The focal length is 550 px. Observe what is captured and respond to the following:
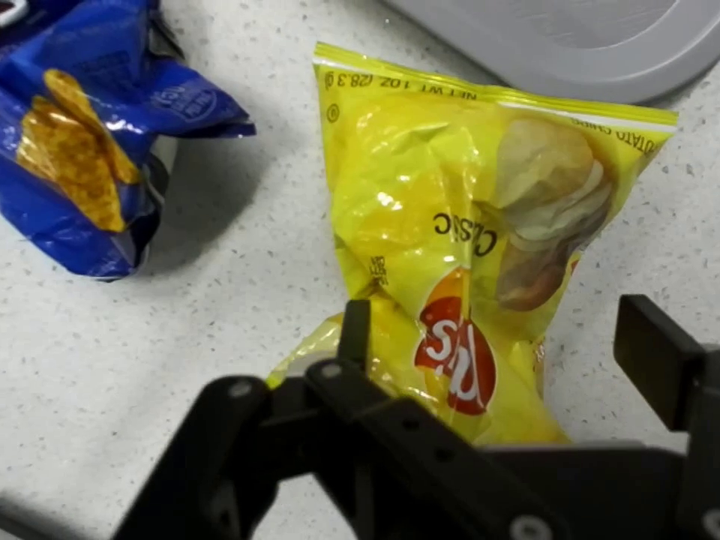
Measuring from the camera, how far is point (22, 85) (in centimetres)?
16.7

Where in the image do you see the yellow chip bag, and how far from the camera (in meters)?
(457,250), 0.178 meters

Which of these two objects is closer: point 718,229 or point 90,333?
point 718,229

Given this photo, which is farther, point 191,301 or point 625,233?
point 191,301

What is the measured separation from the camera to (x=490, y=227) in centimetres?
17.4

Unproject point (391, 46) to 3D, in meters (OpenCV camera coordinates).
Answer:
(0.012, -0.084, 0.204)

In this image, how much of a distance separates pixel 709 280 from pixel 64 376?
0.29m

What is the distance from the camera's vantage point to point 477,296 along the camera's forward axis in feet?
0.61

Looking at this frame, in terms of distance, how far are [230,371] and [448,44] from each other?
17.0 cm

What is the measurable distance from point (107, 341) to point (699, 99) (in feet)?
0.89

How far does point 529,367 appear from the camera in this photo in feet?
0.70

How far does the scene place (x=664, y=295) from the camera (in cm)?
23.0

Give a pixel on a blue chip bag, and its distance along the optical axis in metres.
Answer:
(70, 135), 0.169 metres

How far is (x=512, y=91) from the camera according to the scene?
0.624ft

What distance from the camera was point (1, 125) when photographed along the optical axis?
17.1cm

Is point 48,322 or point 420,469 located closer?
point 420,469

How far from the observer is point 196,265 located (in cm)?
24.2

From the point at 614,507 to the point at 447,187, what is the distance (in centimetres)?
11.3

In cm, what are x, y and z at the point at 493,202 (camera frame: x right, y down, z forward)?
(4.2, -2.1, 16.8)

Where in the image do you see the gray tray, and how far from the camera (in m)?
[615, 82], 0.187 m
